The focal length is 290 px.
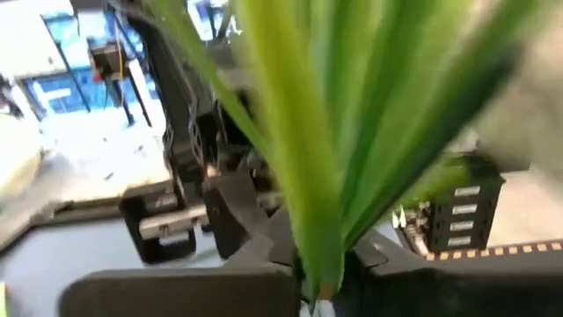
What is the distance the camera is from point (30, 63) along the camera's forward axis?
11.679 ft

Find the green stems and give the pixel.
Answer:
(325,176)

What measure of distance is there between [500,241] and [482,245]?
1.040 metres

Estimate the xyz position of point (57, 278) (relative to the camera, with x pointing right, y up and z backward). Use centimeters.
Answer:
(-37.5, -19.4, -46.7)

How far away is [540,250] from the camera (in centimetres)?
129.5

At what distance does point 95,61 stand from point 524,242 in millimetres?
4494

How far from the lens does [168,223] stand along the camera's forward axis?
0.644ft

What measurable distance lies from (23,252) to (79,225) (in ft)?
0.316

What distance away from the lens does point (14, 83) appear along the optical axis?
142.07 inches

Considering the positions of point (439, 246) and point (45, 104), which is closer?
point (439, 246)

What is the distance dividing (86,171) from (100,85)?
4.508 ft

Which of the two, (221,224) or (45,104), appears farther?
(45,104)

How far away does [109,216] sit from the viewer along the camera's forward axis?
0.601m

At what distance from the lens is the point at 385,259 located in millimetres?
61

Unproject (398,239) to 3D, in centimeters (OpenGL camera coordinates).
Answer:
(17.0, -11.6, -42.4)

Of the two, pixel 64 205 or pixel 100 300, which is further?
pixel 64 205

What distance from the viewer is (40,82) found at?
3723 mm

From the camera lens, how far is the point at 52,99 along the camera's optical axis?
3.842 m
